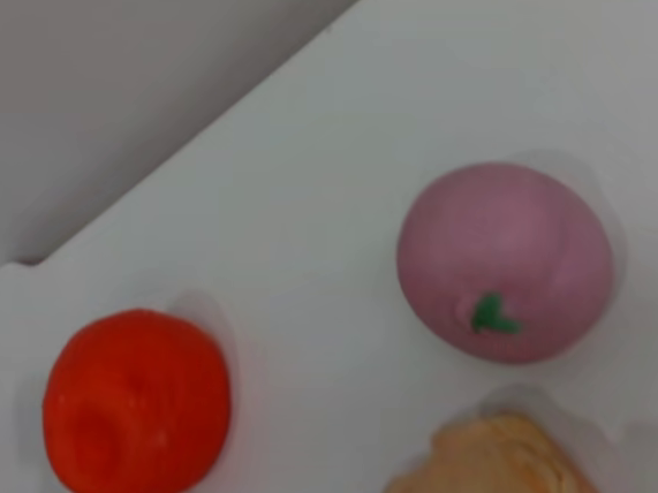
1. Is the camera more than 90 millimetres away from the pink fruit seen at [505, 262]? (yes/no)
yes
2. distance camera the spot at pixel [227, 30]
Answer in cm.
It's about 36.2 centimetres away.
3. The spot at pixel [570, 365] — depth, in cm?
Approximately 22.1 centimetres.
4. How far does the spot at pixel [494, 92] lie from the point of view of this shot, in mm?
Around 264 millimetres.
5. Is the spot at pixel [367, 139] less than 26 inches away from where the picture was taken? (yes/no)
yes
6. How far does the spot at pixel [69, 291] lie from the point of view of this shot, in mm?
About 447 millimetres.
